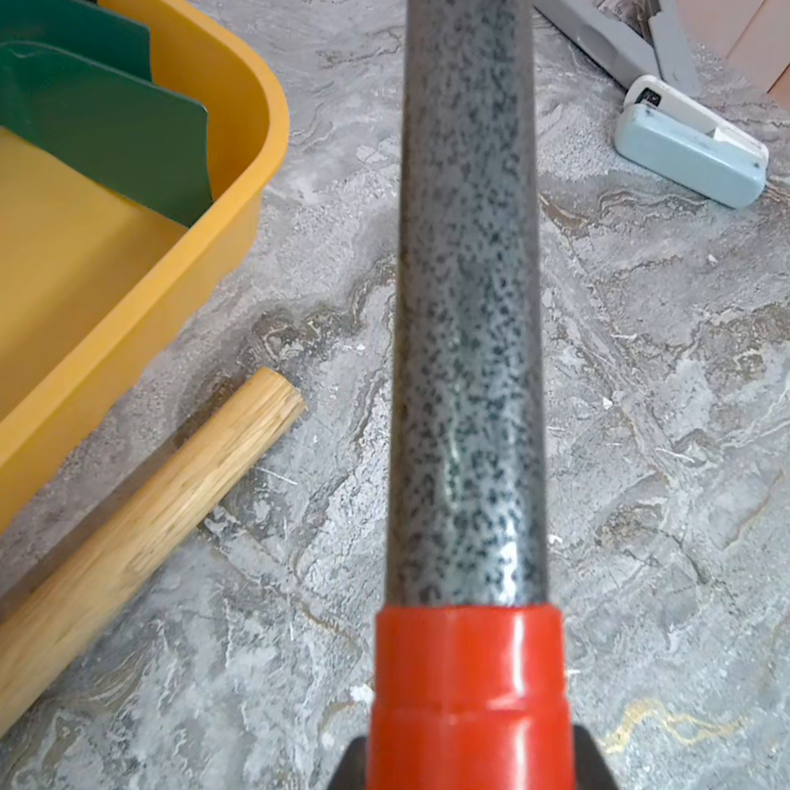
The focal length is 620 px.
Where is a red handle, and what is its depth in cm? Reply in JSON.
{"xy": [471, 738], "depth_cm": 6.5}
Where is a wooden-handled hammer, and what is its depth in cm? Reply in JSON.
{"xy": [30, 634], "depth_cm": 19.5}
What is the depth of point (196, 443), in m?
0.23
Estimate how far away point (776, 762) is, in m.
0.27
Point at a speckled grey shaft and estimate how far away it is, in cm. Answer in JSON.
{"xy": [467, 269], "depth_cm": 8.3}
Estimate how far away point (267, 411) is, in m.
0.25
